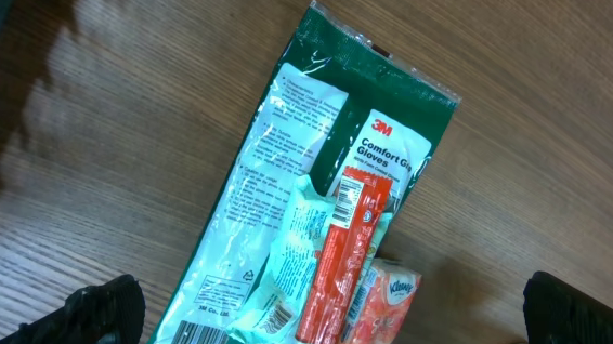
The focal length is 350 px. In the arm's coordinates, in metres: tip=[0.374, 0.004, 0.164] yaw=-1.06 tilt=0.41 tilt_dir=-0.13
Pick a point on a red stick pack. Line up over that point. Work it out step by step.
Red stick pack: pixel (364, 187)
Where the gripper would land: (283, 190)
Error right in the picture ≈ 0.050 m
Error up in the picture ≈ 0.007 m
Picture right, in the arm's axes = (cos(yaw), sin(yaw)) = (cos(-1.06), sin(-1.06)) = (0.489, -0.872)
Picture up, in the arm's axes = (-sin(yaw), cos(yaw)) = (0.872, 0.489)
Move = error right * picture right + error up * picture up = 0.050 * (0.489, -0.872) + 0.007 * (0.872, 0.489) = (0.031, -0.040) m
Target = tip + move = (0.374, 0.004) + (0.031, -0.040) = (0.405, -0.036) m
Distance to move = sqrt(0.031^2 + (-0.040)^2) = 0.051 m
Lined up before moving (within 0.02 m)? 0.051 >= 0.02, so no
